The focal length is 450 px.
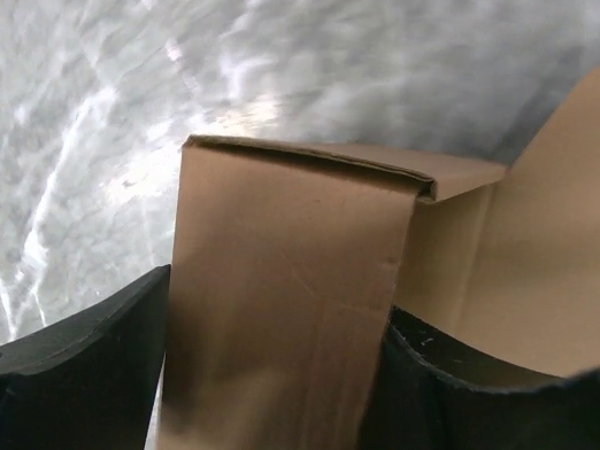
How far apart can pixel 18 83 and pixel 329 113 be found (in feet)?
0.480

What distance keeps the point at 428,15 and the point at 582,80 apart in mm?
65

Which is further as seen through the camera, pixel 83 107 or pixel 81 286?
pixel 81 286

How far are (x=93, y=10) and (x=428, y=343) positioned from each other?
196 mm

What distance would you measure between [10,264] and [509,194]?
0.241 metres

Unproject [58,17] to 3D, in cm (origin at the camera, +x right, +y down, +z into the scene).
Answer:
(-10.9, -9.3, 19.4)

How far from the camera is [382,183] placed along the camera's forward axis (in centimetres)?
9.4

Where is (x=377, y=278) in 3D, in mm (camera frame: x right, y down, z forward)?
(16, 11, 95)

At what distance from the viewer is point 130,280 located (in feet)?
0.720

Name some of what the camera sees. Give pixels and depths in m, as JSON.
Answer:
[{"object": "box", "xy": [285, 315], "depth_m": 0.106}]

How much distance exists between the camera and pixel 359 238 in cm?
9.6

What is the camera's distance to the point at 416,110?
7.47 inches

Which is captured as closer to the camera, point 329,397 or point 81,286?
point 329,397

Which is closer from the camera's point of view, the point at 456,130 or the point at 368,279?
the point at 368,279

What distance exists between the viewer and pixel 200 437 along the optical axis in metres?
0.122

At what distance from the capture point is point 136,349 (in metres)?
0.109

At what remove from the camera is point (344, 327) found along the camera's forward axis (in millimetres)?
101

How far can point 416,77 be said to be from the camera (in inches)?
7.36
